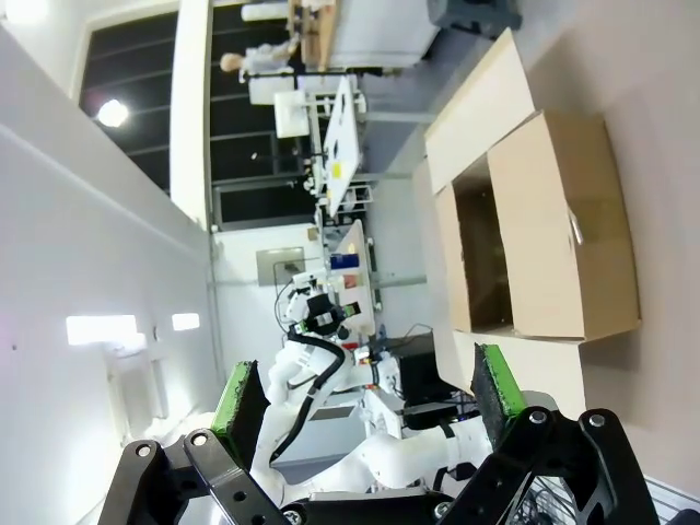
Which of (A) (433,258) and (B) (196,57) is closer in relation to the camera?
(A) (433,258)

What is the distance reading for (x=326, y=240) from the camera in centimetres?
501.5

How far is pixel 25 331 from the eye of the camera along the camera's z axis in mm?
1347

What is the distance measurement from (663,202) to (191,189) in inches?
195.76

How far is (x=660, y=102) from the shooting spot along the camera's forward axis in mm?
297

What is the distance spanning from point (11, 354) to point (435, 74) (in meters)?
3.237

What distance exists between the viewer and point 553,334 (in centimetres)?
40.5

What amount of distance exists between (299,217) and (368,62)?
283.6 centimetres

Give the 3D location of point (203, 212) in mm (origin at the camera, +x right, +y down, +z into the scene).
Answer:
(-1815, -740, 4655)

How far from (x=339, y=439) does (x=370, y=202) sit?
295.3 centimetres

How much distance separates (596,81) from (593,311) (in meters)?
0.281

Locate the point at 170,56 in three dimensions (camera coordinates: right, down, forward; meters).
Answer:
(-2.421, -2.895, 4.390)

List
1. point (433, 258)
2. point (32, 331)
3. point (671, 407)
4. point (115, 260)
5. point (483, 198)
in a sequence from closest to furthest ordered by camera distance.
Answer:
1. point (671, 407)
2. point (483, 198)
3. point (433, 258)
4. point (32, 331)
5. point (115, 260)

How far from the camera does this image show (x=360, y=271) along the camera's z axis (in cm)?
194.3

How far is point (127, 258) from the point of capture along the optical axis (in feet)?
8.448

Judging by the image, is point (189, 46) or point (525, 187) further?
point (189, 46)

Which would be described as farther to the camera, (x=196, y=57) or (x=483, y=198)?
(x=196, y=57)

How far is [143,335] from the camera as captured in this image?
8.928 feet

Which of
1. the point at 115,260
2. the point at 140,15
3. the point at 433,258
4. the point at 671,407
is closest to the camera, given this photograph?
the point at 671,407

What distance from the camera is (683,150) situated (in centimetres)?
28.3

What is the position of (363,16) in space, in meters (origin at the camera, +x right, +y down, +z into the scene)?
(0.080, -1.624, 2.167)

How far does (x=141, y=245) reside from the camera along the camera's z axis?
2826 mm

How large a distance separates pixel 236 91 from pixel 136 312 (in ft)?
12.576
